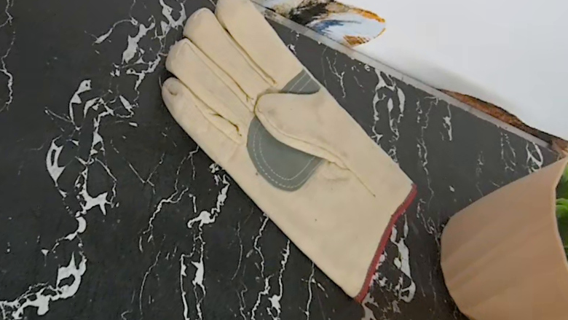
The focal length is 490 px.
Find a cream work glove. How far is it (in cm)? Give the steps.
Position in the image: (246, 99)
Edges: (185, 29), (382, 249)
Span in the image = sqrt((382 - 185)^2 + (249 - 29)^2) = 295 px
Physical span: about 24.2 cm
Distance from the camera = focal length * physical span / span in the image = 490 * 24.2 / 295 = 40.2 cm
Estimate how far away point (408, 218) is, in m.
0.455
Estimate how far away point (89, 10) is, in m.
0.391
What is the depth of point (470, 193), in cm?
50.2
